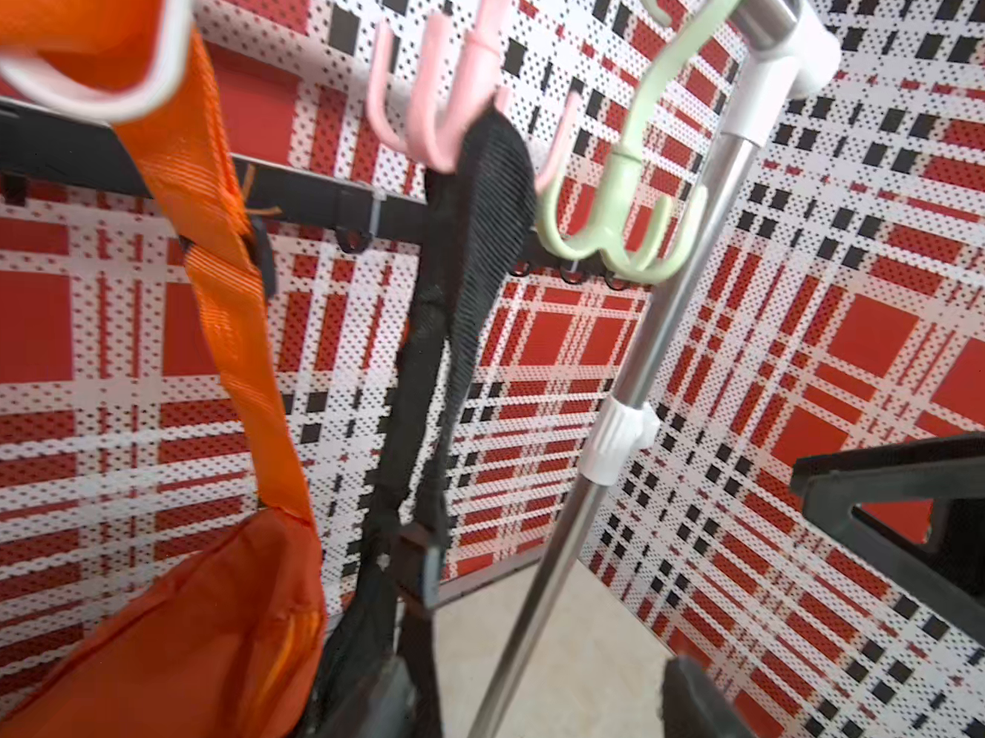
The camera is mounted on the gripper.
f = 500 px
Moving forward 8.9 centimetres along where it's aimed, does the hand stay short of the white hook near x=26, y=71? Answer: No.
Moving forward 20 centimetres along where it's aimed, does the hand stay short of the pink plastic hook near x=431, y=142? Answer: No.
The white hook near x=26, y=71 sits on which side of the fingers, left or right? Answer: Left.
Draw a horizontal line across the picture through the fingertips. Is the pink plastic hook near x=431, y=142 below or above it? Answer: Above.
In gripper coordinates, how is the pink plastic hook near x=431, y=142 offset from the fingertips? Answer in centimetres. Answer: 2.9 centimetres to the left, then 8.5 centimetres up, then 9.9 centimetres forward.
